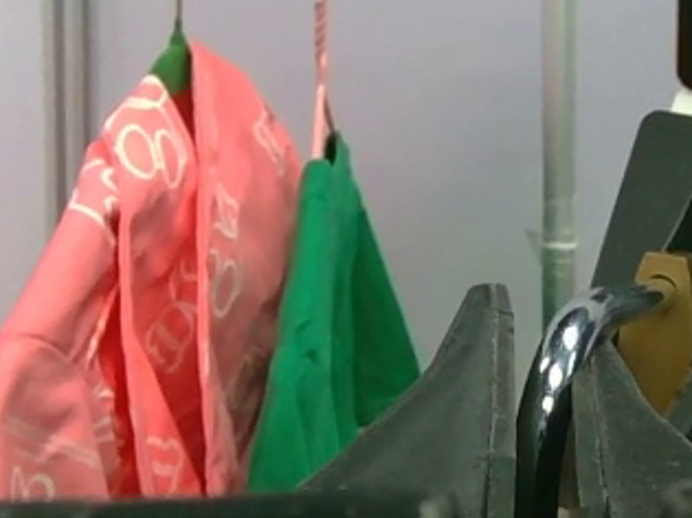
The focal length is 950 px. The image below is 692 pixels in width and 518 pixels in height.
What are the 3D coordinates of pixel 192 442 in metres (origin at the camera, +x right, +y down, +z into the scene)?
(-0.059, 0.073, 0.407)

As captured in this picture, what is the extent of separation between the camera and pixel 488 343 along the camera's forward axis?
0.392 ft

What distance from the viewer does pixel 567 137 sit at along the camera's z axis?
581 mm

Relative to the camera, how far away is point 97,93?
2.748 feet

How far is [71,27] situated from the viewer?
80.7 centimetres

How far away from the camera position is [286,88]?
0.809 meters

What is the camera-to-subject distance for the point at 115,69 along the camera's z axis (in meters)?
0.831

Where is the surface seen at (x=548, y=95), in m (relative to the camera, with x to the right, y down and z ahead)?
(0.124, -0.101, 0.574)

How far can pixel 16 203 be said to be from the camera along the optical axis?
848mm

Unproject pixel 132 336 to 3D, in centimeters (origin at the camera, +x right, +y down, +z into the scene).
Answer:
(-7.6, 2.9, 38.0)

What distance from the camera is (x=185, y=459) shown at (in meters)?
0.400

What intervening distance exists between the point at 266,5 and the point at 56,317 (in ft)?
1.652

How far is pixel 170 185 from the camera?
0.409 metres
